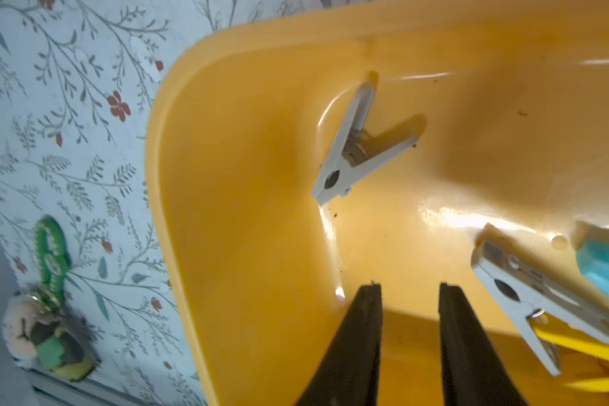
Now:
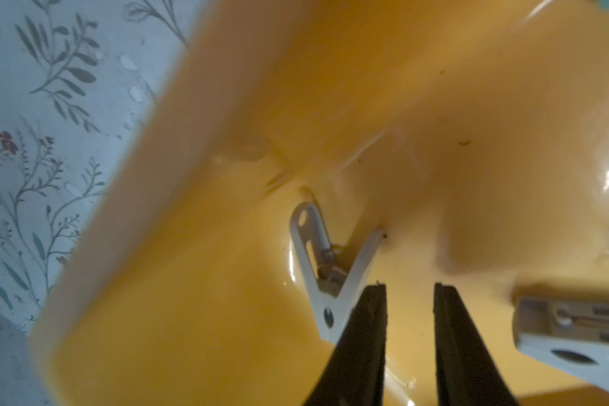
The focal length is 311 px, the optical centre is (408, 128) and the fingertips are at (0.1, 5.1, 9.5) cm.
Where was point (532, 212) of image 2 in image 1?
[533, 184]
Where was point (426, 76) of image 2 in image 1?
[525, 53]
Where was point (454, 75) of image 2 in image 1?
[546, 65]
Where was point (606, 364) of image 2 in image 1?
[525, 304]
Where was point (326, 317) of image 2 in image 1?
[331, 178]
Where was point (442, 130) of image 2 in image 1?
[513, 95]
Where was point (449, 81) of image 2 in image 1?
[541, 67]
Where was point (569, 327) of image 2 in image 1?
[515, 270]
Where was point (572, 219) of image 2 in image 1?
[554, 203]
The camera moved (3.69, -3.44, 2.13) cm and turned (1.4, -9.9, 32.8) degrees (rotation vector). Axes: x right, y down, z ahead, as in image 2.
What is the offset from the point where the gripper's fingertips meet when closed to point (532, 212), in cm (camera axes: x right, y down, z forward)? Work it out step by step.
Match in image 1: (533, 184)
Lens distortion: small
With the camera's turn undone = (533, 184) rotated by (-1.4, 9.9, -32.8) degrees = (613, 97)
Disparity in y = 97 - 212 = -115 px
Pixels from centre = 97 - 128 = -31 px
Depth = (focal length × move down - pixels from centre × move ahead) / disparity = (311 × (-3.44) - (-31) × 2.13) / (-115) = (-1069.84 - (-66.03)) / (-115) = -1003.81 / (-115) = 8.7 cm
Right of the camera ≈ 3.5 cm
Down from the camera ≈ 2.2 cm
Offset = (right, down, depth) - fingertips = (3.5, 2.2, 8.7) - (0.1, 5.1, 9.5) = (3.4, -2.9, -0.8) cm
Between the fingers? no
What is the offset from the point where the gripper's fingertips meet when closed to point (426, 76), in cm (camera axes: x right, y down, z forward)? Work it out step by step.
Match in image 1: (525, 53)
Lens distortion: small
With the camera's turn undone = (525, 53) rotated by (-1.4, 9.9, -32.8) degrees = (524, -14)
Disparity in x = 524 - 426 = 98 px
Pixels from centre = 524 - 408 = 116 px
Depth = (focal length × move right - pixels from centre × move ahead) / disparity = (311 × 3.69 - 116 × 2.13) / 98 = (1147.59 - 247.08) / 98 = 900.51 / 98 = 9.2 cm
Right of the camera = (x - centre x) × depth / focal length = (426 - 408) × 9.2 / 311 = 0.5 cm
Down from the camera = (y - centre y) × depth / focal length = (76 - 128) × 9.2 / 311 = -1.5 cm
Offset = (right, down, depth) - fingertips = (0.5, -1.5, 9.2) - (0.1, 5.1, 9.5) = (0.4, -6.6, -0.3) cm
Between the fingers? no
